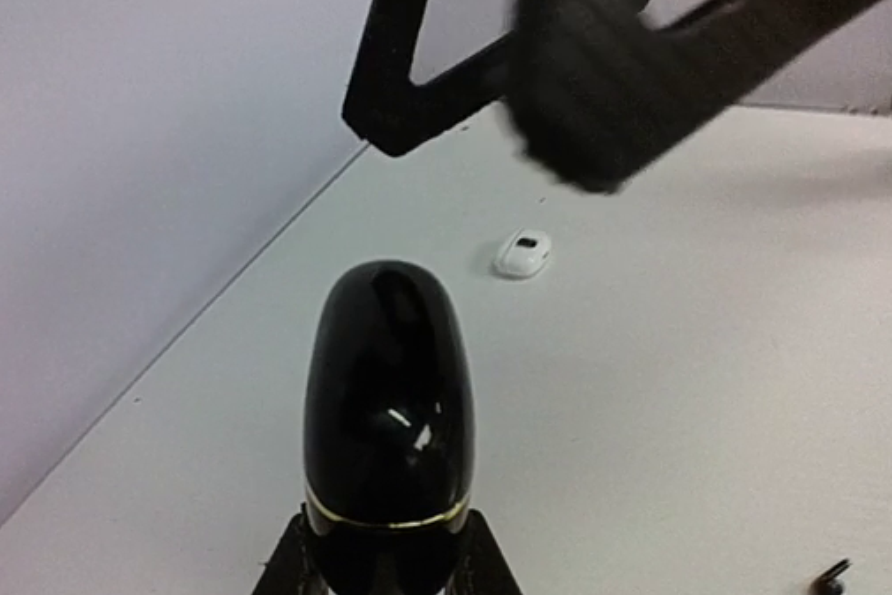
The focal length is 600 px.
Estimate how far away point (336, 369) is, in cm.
8.6
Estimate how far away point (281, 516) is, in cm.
40.3
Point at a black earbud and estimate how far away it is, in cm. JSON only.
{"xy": [389, 406], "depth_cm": 8.1}
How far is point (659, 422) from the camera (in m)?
0.37
